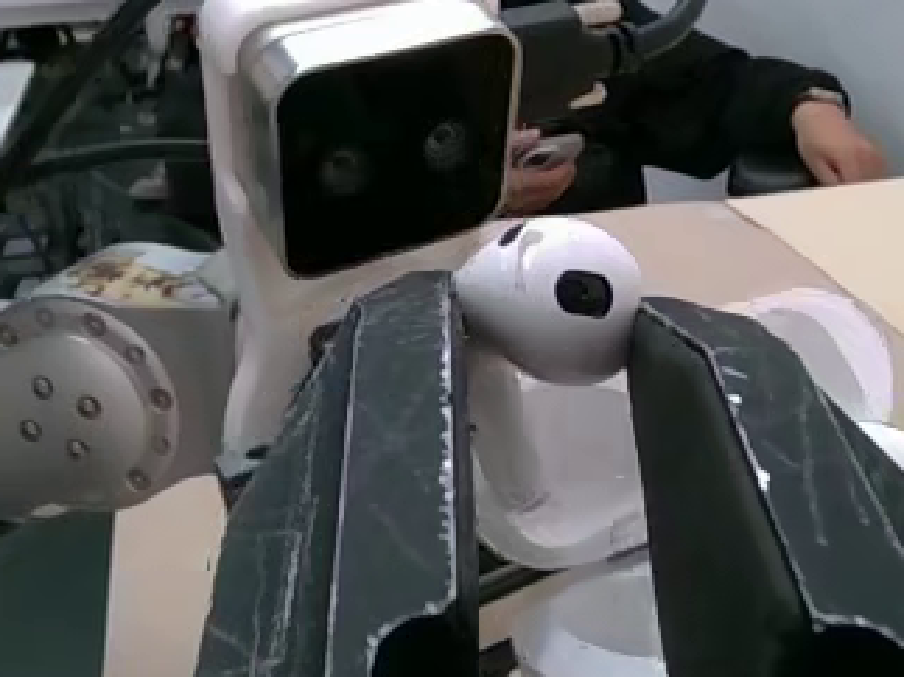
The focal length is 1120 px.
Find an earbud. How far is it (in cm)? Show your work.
Location: (549, 292)
Endpoints: (548, 219), (548, 381)
Size in pixels = 381 - 219 = 162 px
Actual size ~ 1.5 cm
Depth = focal length * actual size / size in pixels = 1120 * 1.5 / 162 = 10.4 cm
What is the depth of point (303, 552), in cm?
6.2
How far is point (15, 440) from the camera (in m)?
0.26
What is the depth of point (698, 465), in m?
0.08
